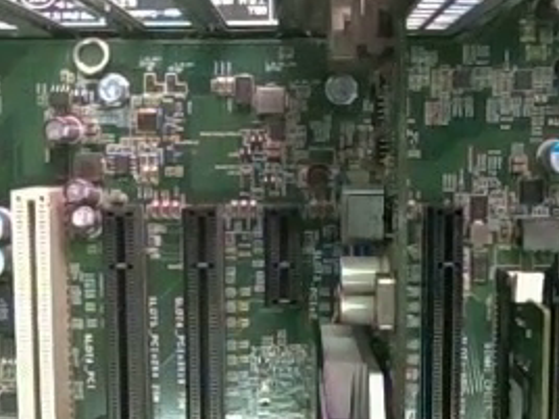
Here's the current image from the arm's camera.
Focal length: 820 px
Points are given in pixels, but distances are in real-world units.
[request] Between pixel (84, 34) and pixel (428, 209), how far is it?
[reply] About 9.8 centimetres.
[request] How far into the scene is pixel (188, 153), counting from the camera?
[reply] About 21.3 centimetres.
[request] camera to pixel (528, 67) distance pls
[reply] About 20.9 centimetres.
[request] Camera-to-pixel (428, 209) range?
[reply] About 21.1 centimetres.
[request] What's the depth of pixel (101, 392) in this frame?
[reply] About 21.8 centimetres.
